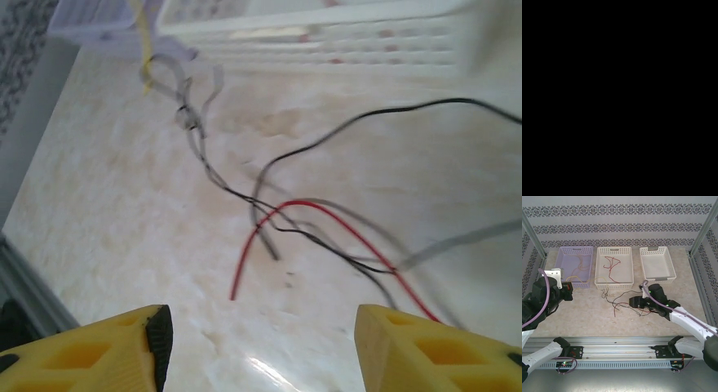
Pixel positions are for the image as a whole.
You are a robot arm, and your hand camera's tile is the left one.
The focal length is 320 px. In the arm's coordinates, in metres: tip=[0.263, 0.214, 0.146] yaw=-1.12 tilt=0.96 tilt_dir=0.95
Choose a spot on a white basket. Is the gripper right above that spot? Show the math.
White basket: pixel (367, 42)
Going straight down, the gripper lands at: (383, 317)
Gap right in the image ≈ 0.025 m, after correcting for the viewing angle (in raw pixels, the point is left of the landing spot)
Gap up in the image ≈ 0.160 m
Image right, in the arm's axes = (cos(yaw), sin(yaw)) = (cos(-1.12), sin(-1.12)) = (0.436, -0.900)
Image up, in the arm's axes = (-sin(yaw), cos(yaw)) = (0.900, 0.436)
Move = gap right · image right + gap up · image up = 0.025 · (0.436, -0.900) + 0.160 · (0.900, 0.436) = (0.155, 0.047) m
Goal = tip + move = (0.263, 0.214) + (0.155, 0.047) = (0.418, 0.261) m
Distance to move = √(0.155² + 0.047²) = 0.162 m
Lined up (within 0.02 m)? 0.162 ≥ 0.02, so no
